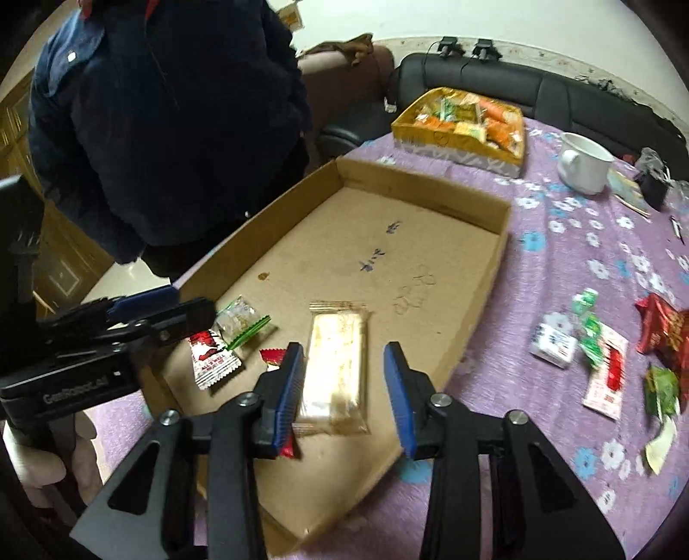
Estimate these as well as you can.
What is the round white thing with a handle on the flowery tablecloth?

It's a white cup.

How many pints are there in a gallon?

There are eight pints in a gallon.

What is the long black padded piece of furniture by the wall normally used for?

It's a sofa, normally used for sitting on.

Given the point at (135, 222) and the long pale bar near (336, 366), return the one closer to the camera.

the long pale bar near (336, 366)

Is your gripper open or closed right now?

My gripper is open, with a clear gap between its two fingers.

